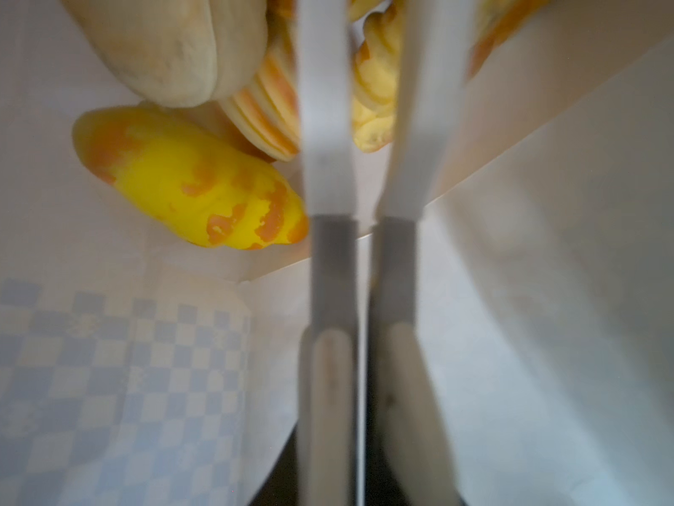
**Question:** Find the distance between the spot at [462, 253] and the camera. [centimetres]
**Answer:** 16.7 centimetres

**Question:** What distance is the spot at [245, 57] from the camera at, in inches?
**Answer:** 4.3 inches

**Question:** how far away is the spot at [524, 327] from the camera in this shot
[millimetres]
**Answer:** 156 millimetres

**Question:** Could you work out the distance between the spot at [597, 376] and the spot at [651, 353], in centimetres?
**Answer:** 2.5 centimetres

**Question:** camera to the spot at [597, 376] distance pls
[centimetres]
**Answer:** 14.1 centimetres

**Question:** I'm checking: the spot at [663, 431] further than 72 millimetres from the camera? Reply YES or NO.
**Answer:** YES

